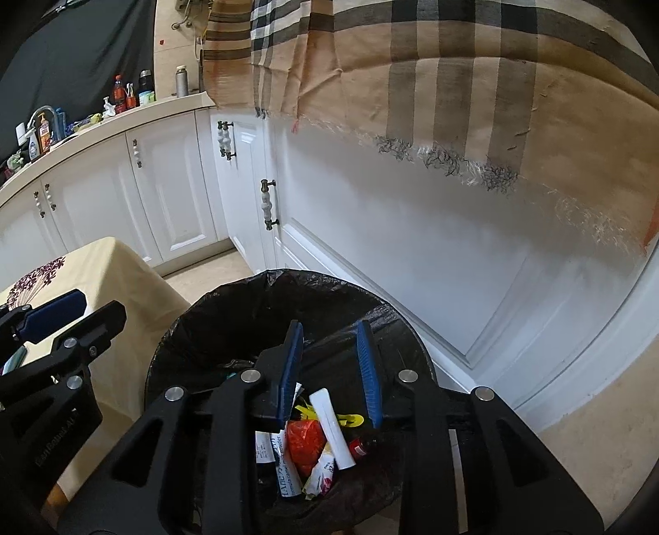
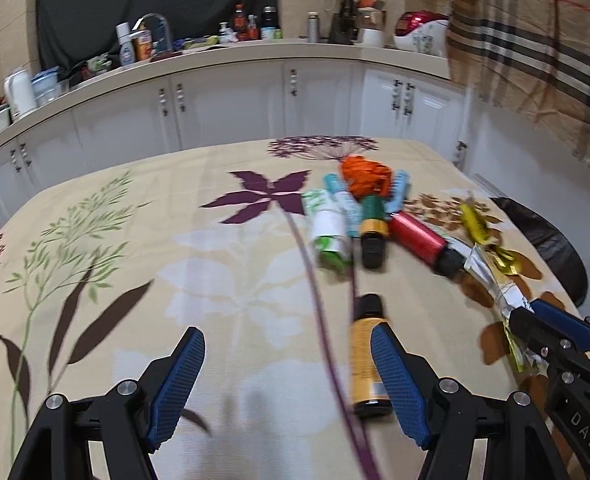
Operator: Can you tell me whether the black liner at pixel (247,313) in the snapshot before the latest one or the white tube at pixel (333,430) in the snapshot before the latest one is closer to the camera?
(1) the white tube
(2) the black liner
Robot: 1
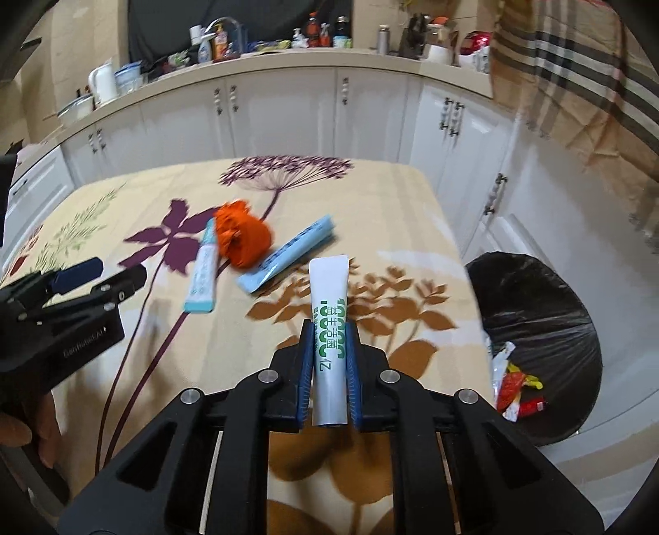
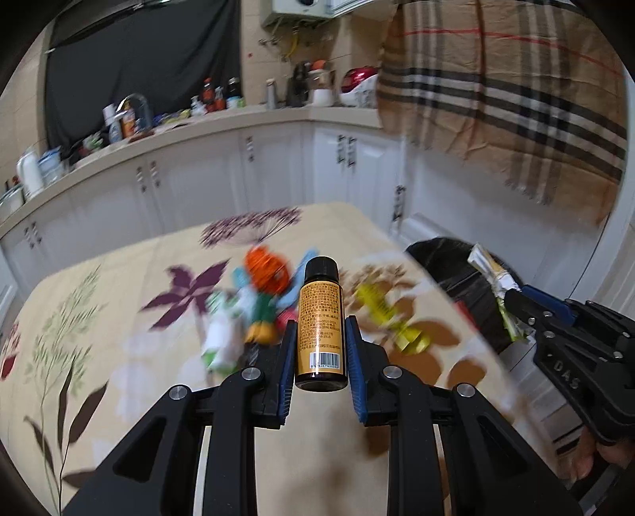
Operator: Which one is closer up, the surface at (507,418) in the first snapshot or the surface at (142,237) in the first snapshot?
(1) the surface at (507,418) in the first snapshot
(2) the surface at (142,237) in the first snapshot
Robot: 1
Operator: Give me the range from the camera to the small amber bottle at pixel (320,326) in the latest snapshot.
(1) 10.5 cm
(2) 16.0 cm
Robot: 1
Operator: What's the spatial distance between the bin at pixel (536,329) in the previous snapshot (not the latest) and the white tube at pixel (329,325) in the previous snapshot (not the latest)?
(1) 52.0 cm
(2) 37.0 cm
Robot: 2
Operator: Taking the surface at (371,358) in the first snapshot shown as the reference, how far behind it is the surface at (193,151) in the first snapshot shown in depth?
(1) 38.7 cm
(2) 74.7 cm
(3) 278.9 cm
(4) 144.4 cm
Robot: 2
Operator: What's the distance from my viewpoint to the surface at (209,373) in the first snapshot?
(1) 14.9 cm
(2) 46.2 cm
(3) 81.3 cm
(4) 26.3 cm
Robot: 4
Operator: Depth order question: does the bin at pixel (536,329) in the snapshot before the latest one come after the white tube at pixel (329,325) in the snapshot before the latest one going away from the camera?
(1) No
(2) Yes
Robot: 2
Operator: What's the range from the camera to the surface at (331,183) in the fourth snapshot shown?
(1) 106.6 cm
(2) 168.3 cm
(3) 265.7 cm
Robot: 1
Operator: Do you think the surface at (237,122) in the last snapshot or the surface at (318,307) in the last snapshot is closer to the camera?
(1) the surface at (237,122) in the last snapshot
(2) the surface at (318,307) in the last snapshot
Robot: 2
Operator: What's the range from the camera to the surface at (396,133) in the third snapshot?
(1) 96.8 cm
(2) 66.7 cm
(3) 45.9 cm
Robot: 1
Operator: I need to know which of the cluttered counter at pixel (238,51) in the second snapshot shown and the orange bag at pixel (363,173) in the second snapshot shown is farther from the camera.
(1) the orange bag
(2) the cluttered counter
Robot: 2
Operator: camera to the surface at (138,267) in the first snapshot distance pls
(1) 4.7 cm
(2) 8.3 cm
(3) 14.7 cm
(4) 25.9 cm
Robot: 4
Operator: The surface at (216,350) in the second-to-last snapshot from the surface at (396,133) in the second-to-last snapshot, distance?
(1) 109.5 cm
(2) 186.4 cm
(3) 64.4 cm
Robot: 1
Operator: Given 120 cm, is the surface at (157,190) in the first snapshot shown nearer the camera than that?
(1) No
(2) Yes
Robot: 2
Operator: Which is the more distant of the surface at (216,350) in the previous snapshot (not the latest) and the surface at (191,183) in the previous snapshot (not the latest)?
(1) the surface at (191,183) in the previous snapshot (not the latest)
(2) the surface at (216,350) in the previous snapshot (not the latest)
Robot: 1
